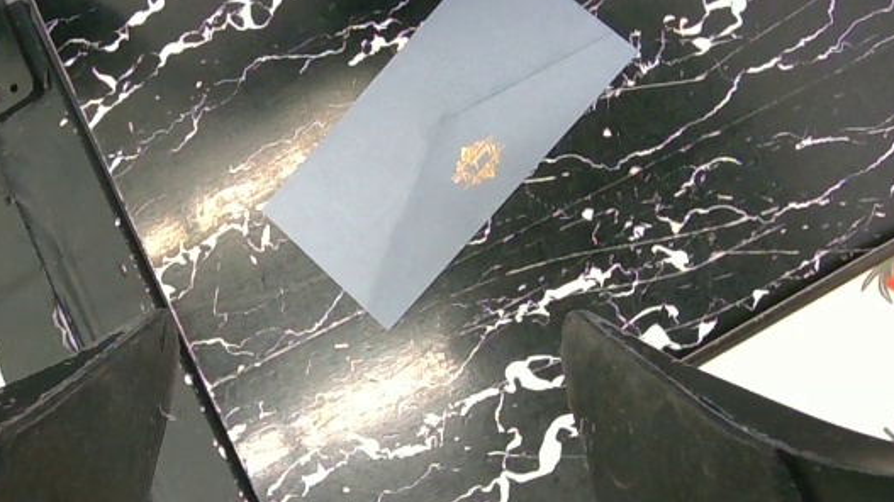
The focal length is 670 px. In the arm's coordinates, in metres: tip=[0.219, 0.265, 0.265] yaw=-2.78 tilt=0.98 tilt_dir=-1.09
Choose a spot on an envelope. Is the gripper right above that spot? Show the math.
Envelope: at (502, 68)
Where the gripper would land: (445, 312)
Gap right in the image: about 0.037 m
Gap up in the image: about 0.144 m
Image right, in the arm's axes = (cos(yaw), sin(yaw)) = (cos(-2.78), sin(-2.78)) = (-0.935, -0.354)
Image up, in the arm's axes = (-sin(yaw), cos(yaw)) = (0.354, -0.935)
Move = gap right * image right + gap up * image up = 0.037 * (-0.935, -0.354) + 0.144 * (0.354, -0.935) = (0.016, -0.148) m
Target = tip + move = (0.219, 0.265) + (0.016, -0.148) = (0.235, 0.117) m
Distance to move = sqrt(0.016^2 + (-0.148)^2) = 0.149 m
Lined up (within 0.02 m)? 0.149 >= 0.02, so no
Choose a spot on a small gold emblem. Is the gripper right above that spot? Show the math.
Small gold emblem: at (477, 167)
Where the gripper would land: (445, 312)
Gap right in the image: about 0.021 m
Gap up in the image: about 0.086 m
Image right, in the arm's axes = (cos(yaw), sin(yaw)) = (cos(-2.78), sin(-2.78)) = (-0.935, -0.354)
Image up, in the arm's axes = (-sin(yaw), cos(yaw)) = (0.354, -0.935)
Move = gap right * image right + gap up * image up = 0.021 * (-0.935, -0.354) + 0.086 * (0.354, -0.935) = (0.011, -0.088) m
Target = tip + move = (0.219, 0.265) + (0.011, -0.088) = (0.230, 0.177) m
Distance to move = sqrt(0.011^2 + (-0.088)^2) = 0.089 m
Lined up (within 0.02 m)? 0.089 >= 0.02, so no
